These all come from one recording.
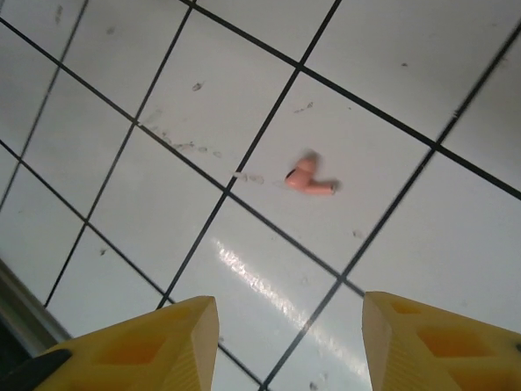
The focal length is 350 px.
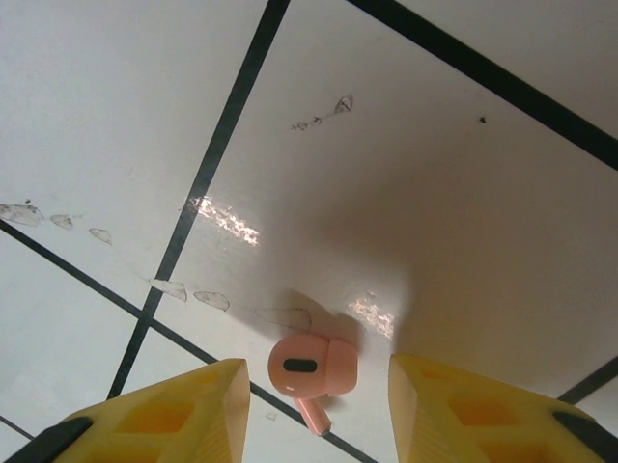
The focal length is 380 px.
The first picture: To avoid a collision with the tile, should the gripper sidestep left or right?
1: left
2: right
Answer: 1
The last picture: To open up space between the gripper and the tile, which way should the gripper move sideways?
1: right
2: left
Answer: 1
